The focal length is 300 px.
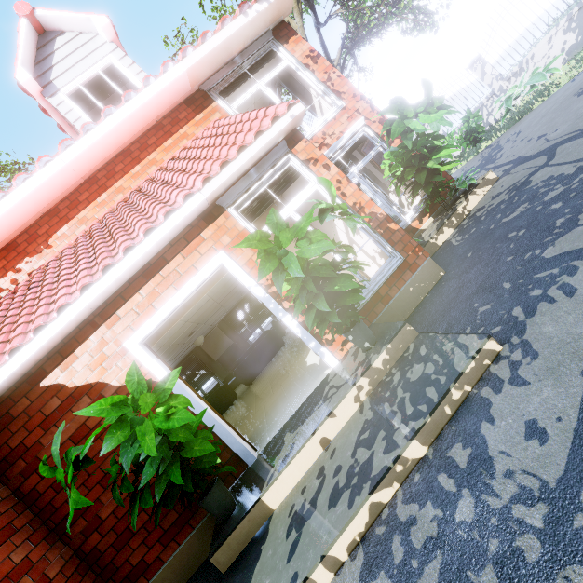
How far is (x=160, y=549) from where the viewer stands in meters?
3.58

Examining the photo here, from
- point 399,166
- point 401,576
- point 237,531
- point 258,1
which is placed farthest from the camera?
point 258,1

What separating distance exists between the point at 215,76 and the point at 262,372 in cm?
826

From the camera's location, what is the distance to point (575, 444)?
143 cm

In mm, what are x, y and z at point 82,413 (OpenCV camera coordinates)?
(-1607, 941, 2284)

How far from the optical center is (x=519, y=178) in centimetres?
512

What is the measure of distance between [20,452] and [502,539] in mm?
4773

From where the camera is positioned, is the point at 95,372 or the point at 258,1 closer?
the point at 95,372

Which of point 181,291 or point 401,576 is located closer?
point 401,576

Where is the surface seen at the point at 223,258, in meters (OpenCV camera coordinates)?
(-0.94, -0.46, 4.09)

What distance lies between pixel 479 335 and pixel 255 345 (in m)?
8.25

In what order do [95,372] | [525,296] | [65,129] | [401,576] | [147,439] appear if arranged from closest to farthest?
1. [401,576]
2. [147,439]
3. [525,296]
4. [95,372]
5. [65,129]

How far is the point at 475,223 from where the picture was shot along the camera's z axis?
5.18m

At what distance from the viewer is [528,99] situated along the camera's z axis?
10.5 metres

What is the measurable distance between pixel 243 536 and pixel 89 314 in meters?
3.11

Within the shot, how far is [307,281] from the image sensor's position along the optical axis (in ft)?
9.92

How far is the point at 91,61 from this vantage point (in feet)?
21.1

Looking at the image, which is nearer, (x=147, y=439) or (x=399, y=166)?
(x=147, y=439)

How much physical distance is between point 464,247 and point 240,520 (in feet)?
15.4

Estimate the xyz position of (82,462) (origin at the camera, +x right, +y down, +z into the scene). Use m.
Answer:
(-2.08, 1.70, 2.95)

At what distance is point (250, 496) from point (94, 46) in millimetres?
9094

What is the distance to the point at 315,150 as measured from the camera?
178 inches

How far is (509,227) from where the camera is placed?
390 cm
